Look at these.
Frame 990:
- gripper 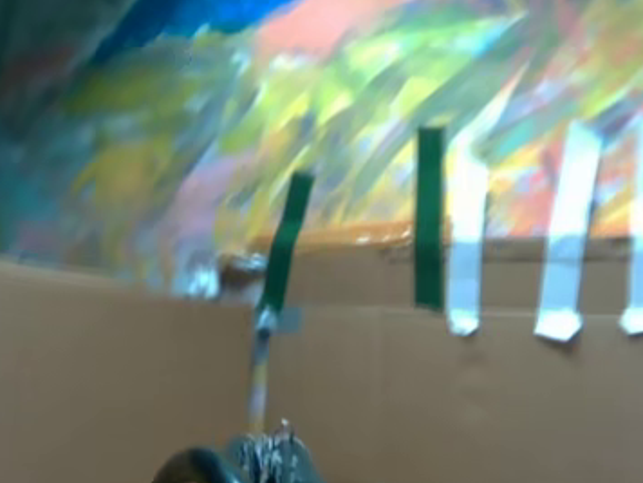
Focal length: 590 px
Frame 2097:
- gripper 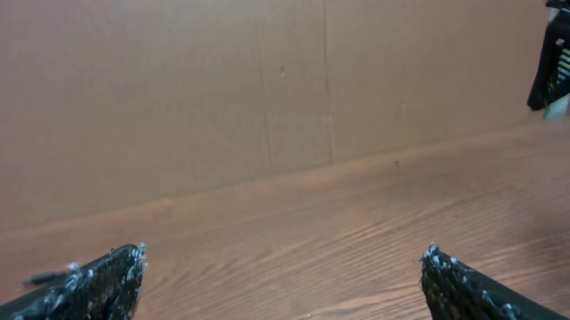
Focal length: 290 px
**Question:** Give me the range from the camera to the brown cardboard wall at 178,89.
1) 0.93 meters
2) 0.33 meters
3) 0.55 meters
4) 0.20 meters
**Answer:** 3) 0.55 meters

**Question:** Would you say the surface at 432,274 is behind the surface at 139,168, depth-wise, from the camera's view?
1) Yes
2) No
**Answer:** 2) No

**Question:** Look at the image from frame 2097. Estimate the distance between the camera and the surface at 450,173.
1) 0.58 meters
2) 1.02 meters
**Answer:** 1) 0.58 meters

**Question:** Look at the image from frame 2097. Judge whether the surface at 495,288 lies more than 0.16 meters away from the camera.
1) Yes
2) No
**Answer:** 2) No

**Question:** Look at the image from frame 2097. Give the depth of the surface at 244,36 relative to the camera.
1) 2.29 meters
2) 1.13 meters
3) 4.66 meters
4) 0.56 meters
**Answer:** 4) 0.56 meters

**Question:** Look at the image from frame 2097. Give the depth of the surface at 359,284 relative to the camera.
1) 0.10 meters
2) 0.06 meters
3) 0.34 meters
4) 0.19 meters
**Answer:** 3) 0.34 meters

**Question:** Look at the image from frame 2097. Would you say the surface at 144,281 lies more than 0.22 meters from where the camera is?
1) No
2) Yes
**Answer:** 2) Yes

